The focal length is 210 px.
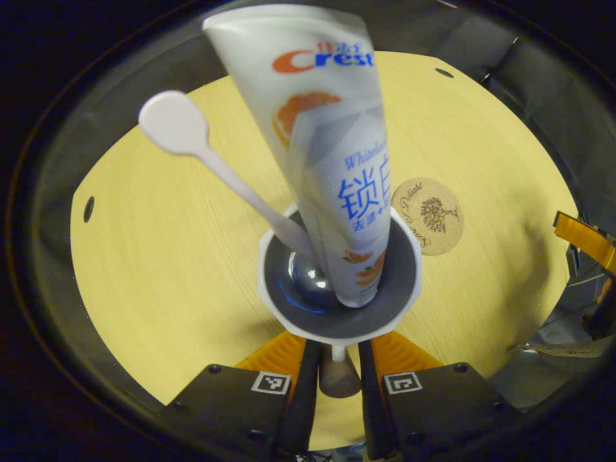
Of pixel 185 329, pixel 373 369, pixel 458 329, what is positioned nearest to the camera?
pixel 373 369

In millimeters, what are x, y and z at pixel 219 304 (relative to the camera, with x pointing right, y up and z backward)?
(-86, -77, -167)

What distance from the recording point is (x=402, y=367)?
6.2 centimetres

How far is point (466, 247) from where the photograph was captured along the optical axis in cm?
15.5

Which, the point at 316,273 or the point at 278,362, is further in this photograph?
the point at 316,273

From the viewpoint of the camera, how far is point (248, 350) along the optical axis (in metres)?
0.157

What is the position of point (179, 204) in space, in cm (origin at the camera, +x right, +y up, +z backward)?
(-14.3, 3.3, -19.1)

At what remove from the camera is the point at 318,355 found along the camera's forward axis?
87 mm

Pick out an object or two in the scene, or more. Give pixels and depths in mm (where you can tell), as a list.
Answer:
- toothbrush (212, 160)
- toothpaste (329, 154)
- coaster (428, 216): 163 mm
- tabletop (181, 256): 179 mm
- cup (340, 282)

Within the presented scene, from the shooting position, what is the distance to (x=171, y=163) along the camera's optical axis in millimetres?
205

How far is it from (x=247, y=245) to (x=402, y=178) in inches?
6.37

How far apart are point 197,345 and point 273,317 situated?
10.3 centimetres

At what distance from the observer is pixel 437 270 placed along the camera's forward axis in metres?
0.156

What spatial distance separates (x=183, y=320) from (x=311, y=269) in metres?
0.154

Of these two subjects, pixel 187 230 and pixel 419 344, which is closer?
pixel 419 344

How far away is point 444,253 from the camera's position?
157 mm

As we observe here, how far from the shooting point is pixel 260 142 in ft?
0.649
